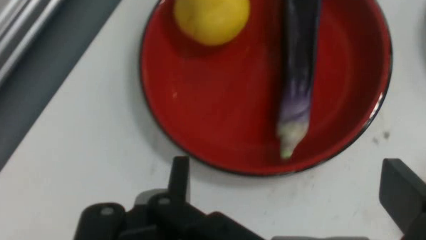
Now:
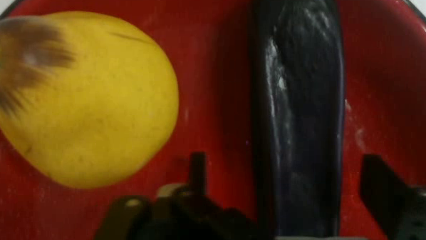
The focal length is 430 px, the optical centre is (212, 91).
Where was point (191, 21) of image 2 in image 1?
out of view
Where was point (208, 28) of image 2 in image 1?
out of view
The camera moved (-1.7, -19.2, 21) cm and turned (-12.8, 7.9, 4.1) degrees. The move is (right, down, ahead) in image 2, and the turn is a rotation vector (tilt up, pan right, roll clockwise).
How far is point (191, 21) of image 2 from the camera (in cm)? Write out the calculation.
Same point in image 1: out of view, so can't triangulate
Depth by eye ≈ 21.7 cm
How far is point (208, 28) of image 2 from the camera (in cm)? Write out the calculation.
Same point in image 1: out of view, so can't triangulate
Depth by eye ≈ 21.9 cm
